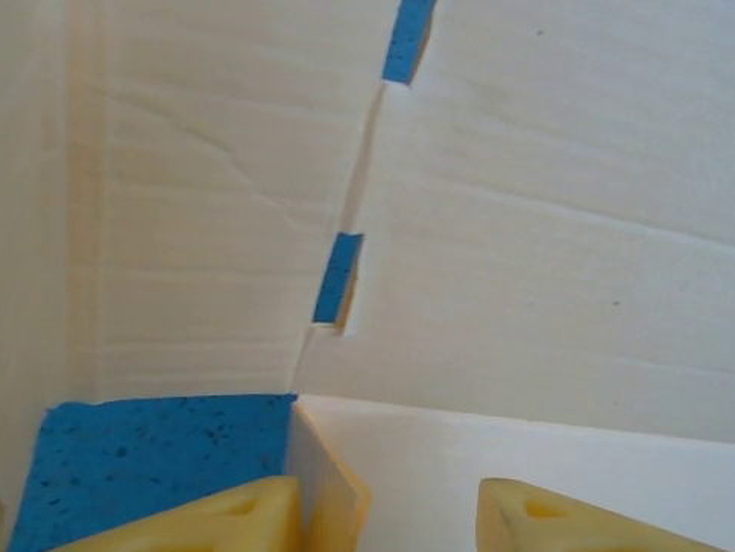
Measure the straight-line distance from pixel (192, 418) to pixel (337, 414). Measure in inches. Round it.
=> Approx. 4 in.
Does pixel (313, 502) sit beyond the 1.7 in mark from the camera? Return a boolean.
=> True
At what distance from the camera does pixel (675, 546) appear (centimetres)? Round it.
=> Approx. 7 cm.
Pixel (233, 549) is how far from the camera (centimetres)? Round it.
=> Approx. 7 cm.
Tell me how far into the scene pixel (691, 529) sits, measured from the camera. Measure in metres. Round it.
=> Approx. 0.13 m.
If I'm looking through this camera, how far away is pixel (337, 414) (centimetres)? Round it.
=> Approx. 11 cm.
